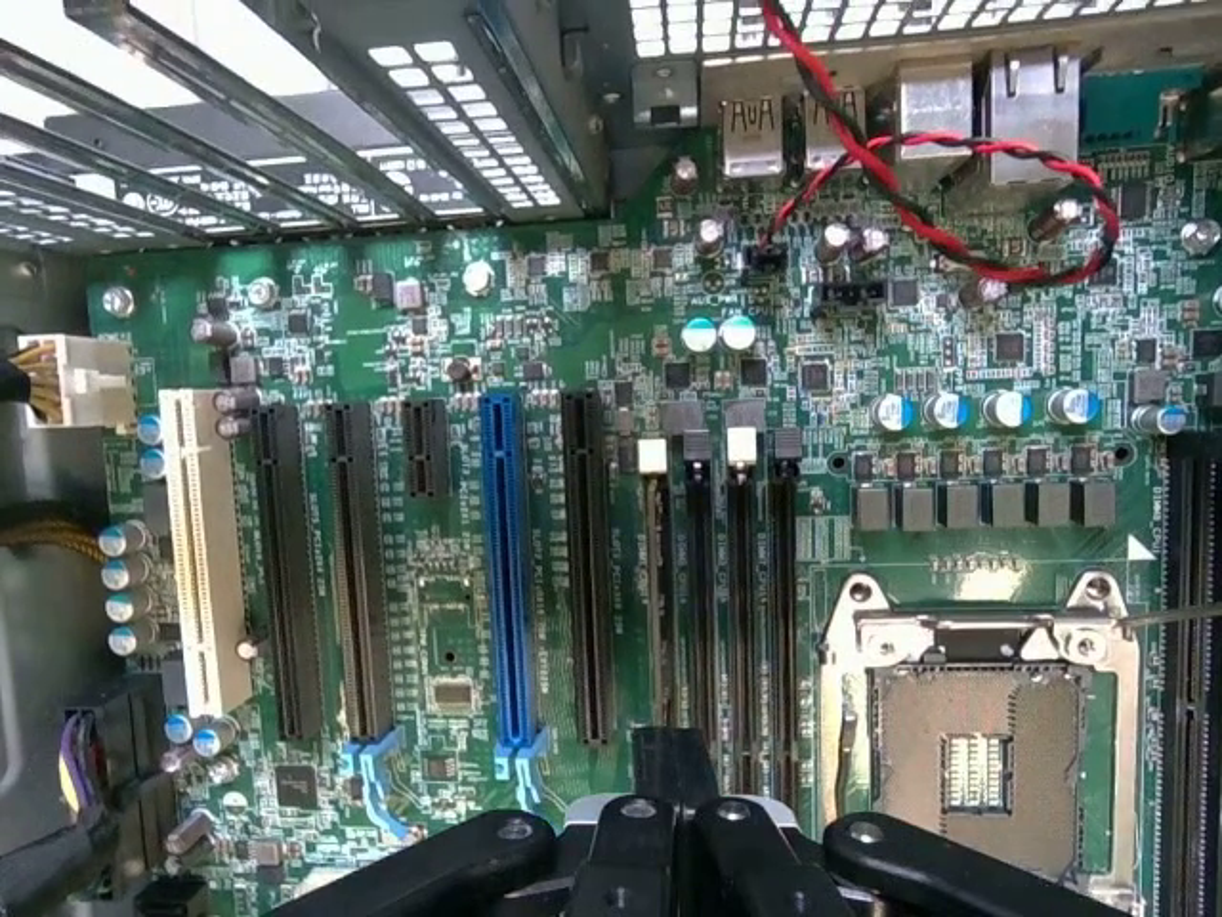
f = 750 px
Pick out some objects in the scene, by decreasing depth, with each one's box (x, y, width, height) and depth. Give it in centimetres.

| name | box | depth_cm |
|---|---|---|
| silver capacitor | [164, 810, 50, 46] | 21.0 |
| silver capacitor | [97, 520, 56, 38] | 20.1 |
| black RAM slot | [252, 405, 71, 334] | 19.7 |
| black RAM slot | [325, 403, 68, 338] | 19.7 |
| silver capacitor | [191, 317, 48, 33] | 19.4 |
| black RAM slot | [726, 472, 36, 323] | 19.3 |
| black expansion slot | [769, 460, 31, 350] | 19.1 |
| black RAM slot | [643, 478, 37, 248] | 19.1 |
| black expansion slot | [685, 462, 35, 296] | 19.0 |
| white PCI slot | [158, 390, 94, 326] | 19.0 |
| white power connector | [17, 334, 119, 98] | 18.9 |
| black RAM slot | [401, 399, 50, 100] | 18.8 |
| green motherboard | [90, 134, 1132, 781] | 18.8 |
| black RAM slot | [561, 390, 54, 353] | 18.6 |
| blue PCI slot | [479, 394, 59, 372] | 18.6 |
| black expansion slot | [1159, 434, 63, 483] | 18.3 |
| silver capacitor | [815, 222, 38, 42] | 17.1 |
| silver capacitor | [848, 227, 42, 37] | 17.0 |
| silver capacitor | [1027, 199, 58, 44] | 16.9 |
| red and black wire | [762, 0, 359, 288] | 7.8 |

